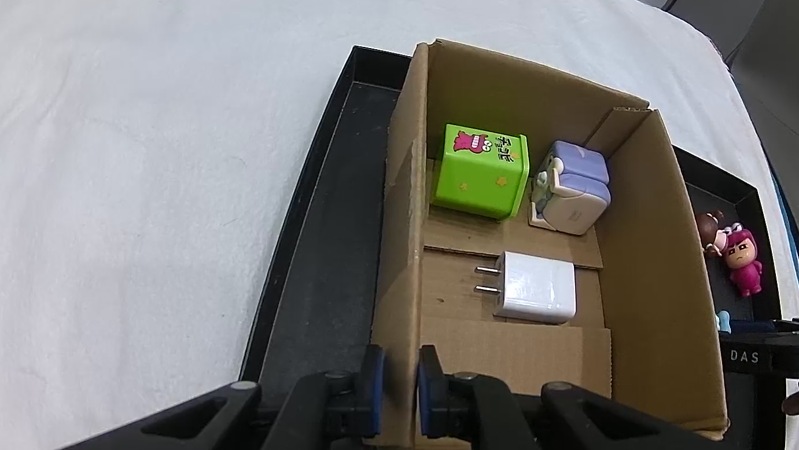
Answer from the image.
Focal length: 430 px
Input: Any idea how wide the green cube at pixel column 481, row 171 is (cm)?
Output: about 5.1 cm
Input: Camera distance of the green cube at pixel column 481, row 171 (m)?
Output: about 0.237 m
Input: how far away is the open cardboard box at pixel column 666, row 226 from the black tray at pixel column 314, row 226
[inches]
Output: about 8.3 in
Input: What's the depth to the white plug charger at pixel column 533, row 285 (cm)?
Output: about 24.6 cm
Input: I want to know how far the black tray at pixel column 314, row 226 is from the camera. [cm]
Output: about 26.1 cm
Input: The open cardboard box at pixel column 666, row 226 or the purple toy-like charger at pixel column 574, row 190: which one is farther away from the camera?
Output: the purple toy-like charger
